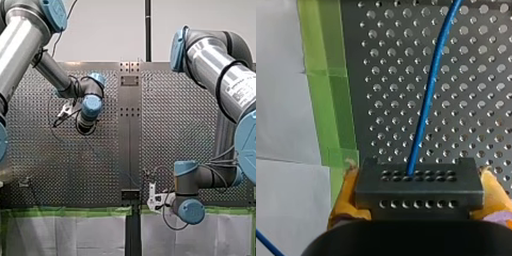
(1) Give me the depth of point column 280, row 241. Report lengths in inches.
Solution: 21.4 inches
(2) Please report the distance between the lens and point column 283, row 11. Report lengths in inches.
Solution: 16.4 inches
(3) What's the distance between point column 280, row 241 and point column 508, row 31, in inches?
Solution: 16.9 inches
